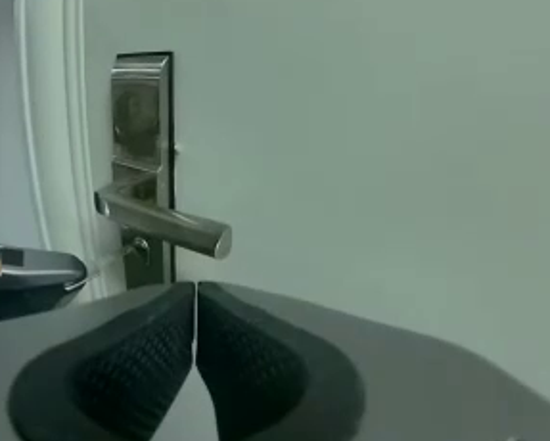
closer: the handle near (165, 227) or the lock plate near (140, 135): handle
Euclidean distance the lock plate near (140, 135) to the handle near (165, 227) (inches): 4.0
the surface at (125, 117) distance from viewpoint (inches): 9.0
the surface at (200, 108) distance from lens (inches): 8.4
the surface at (399, 215) z distance from camera (inches): 7.9
camera depth of the surface at (177, 25) (inches): 7.4
the surface at (219, 52) depth from viewpoint (inches): 7.4
